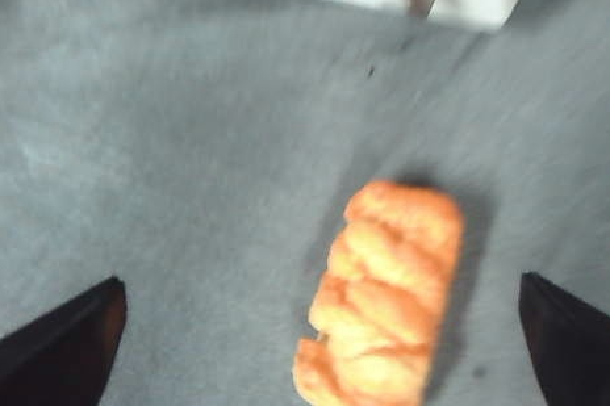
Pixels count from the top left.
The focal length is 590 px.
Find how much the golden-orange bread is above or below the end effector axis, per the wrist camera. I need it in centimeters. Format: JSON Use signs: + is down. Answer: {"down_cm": 8.2}
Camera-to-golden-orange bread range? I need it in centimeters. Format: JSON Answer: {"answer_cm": 25.2}
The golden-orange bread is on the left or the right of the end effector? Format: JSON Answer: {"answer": "right"}
